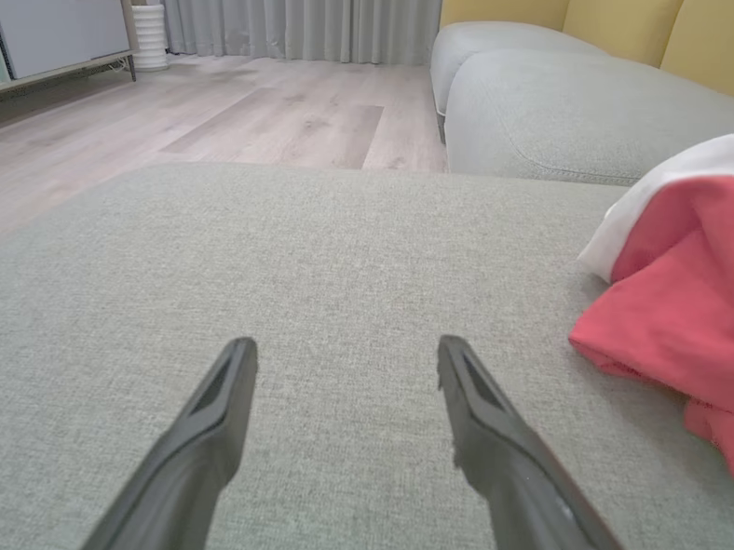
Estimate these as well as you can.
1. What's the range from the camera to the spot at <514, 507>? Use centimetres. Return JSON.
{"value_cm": 7.0}
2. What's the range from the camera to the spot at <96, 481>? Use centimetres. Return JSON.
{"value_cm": 15.2}
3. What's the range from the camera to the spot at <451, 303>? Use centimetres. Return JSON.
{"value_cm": 23.7}
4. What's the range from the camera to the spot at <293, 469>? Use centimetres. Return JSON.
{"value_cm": 15.8}
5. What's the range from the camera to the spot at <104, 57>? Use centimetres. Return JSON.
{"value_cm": 237.3}
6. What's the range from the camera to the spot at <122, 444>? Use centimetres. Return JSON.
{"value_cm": 16.4}
